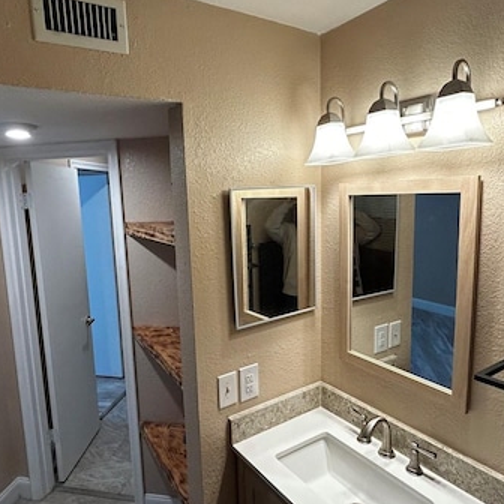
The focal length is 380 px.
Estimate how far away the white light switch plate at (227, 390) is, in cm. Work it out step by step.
Endpoints: (227, 372), (228, 407)
Actual size ≈ 12.9 cm
Apparent size = √((228 - 227)² + (407 - 372)²) = 35 px
Depth = focal length · actual size / apparent size = 380 · 12.9 / 35 = 140.1 cm
